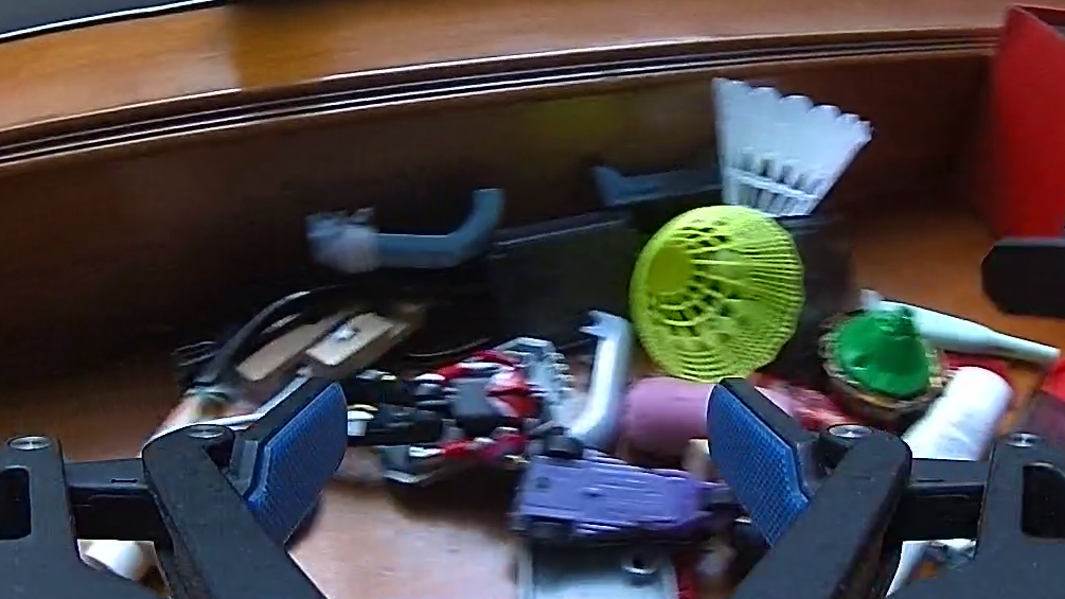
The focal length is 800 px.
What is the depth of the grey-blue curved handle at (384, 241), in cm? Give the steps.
Real size ≈ 7.0 cm
Edge pixels: (310, 253), (500, 223)
Size in pixels = sqrt((500 - 310)^2 + (253 - 223)^2) = 192 px
Depth = focal length * real size / size in pixels = 800 * 7.0 / 192 = 29.2 cm
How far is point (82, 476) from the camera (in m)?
0.086
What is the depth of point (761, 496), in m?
0.107
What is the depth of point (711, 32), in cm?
33.4
